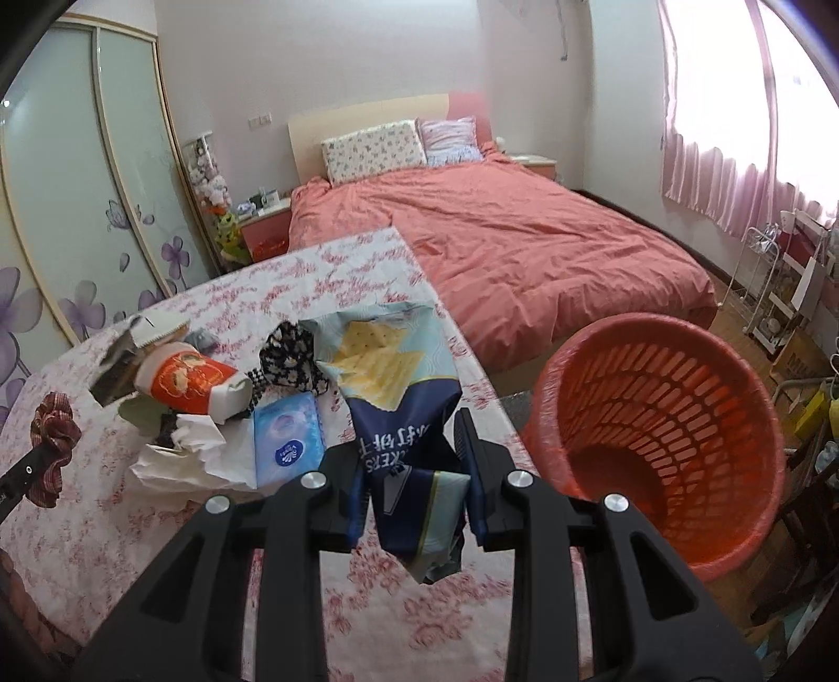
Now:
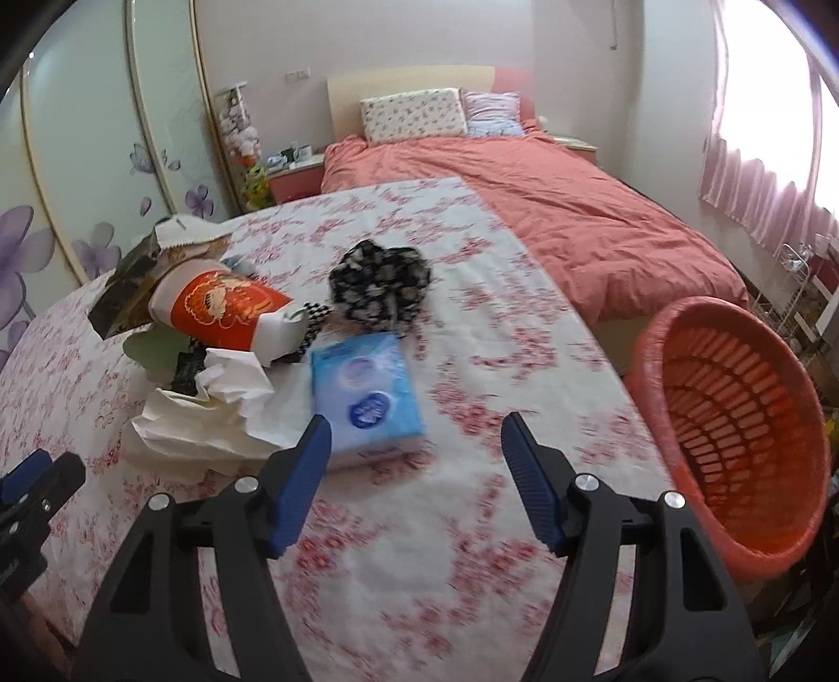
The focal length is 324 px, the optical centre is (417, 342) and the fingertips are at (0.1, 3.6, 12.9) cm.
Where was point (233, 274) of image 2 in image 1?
[194, 352]
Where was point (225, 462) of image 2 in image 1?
[199, 493]
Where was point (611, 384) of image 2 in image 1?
[496, 418]
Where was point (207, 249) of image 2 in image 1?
[172, 337]
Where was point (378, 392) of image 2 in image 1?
[295, 439]
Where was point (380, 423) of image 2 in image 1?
[295, 462]
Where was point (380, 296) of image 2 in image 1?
[297, 366]
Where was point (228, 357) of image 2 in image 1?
[192, 420]
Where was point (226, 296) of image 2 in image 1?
[187, 375]
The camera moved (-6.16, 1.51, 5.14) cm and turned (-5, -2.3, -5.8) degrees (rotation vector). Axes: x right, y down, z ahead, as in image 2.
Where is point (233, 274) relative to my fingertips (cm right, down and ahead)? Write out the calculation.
Match in image 1: (194, 352)
Lens distortion: too large to triangulate
Estimated depth ≈ 18.0 cm
Right of the camera ≈ -11.8 cm
Down from the camera ≈ -4.4 cm
From the fingertips = (right, down, depth) - fingertips = (-11.8, -4.4, 18.0) - (0.1, 3.6, 12.9) = (-11.9, -8.0, 5.1) cm
Would closing now pinch that exact spot? no
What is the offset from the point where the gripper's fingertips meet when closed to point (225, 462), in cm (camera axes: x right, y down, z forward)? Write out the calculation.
Match in image 1: (199, 493)
Lens distortion: too large to triangulate
Estimated depth ≈ 14.8 cm
Right of the camera ≈ -10.7 cm
Down from the camera ≈ 6.7 cm
From the fingertips = (right, down, depth) - fingertips = (-10.7, 6.7, 14.8) - (0.1, 3.6, 12.9) = (-10.8, 3.1, 1.9) cm
Would closing now pinch that exact spot? no
